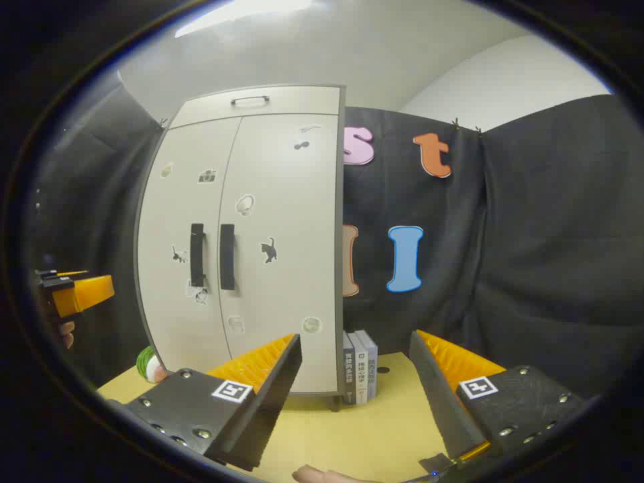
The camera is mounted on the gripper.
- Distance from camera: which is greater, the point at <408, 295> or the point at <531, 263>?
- the point at <408, 295>
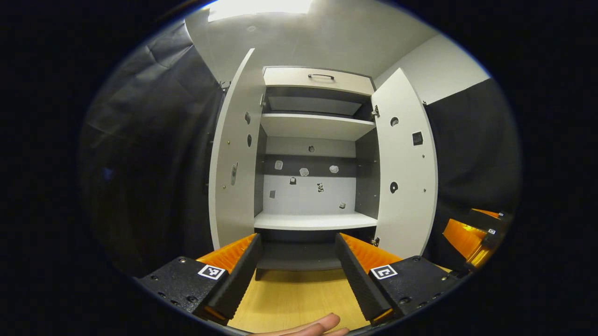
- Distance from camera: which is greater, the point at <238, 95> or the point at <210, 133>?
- the point at <210, 133>
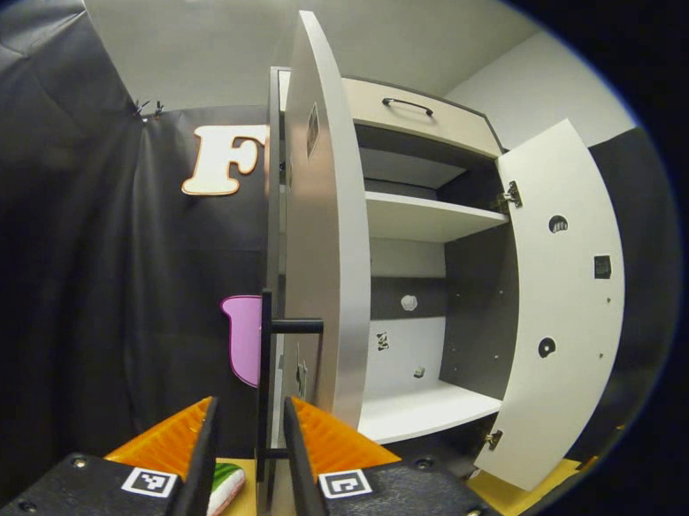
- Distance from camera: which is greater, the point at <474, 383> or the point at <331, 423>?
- the point at <474, 383>
